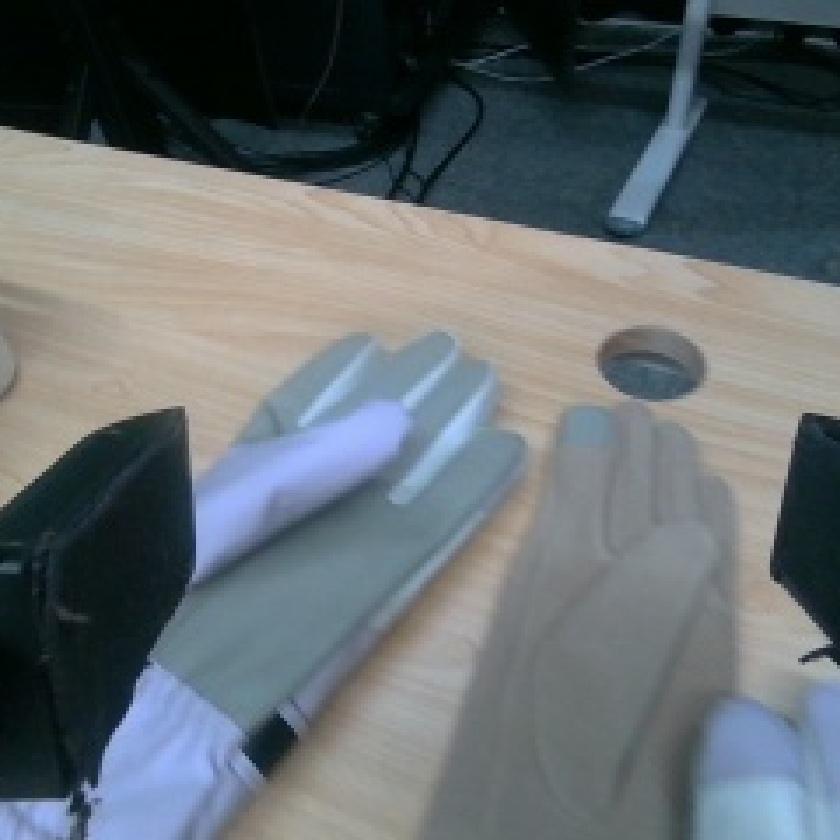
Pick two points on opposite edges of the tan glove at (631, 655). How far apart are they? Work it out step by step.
Physical size ≈ 8.4 cm
Edges: (497, 610), (732, 690)
Size in the image = √((732 - 497)² + (690 - 610)²) = 248 px
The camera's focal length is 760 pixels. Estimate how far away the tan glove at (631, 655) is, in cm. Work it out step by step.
Distance from the camera = focal length · physical size / size in the image = 760 · 8.4 / 248 = 25.7 cm
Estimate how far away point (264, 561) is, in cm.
27.6
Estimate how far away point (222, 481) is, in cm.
27.3
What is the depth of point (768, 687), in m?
0.26
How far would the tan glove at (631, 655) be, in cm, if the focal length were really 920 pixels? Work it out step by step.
Distance from the camera = focal length · physical size / size in the image = 920 · 8.4 / 248 = 31.2 cm
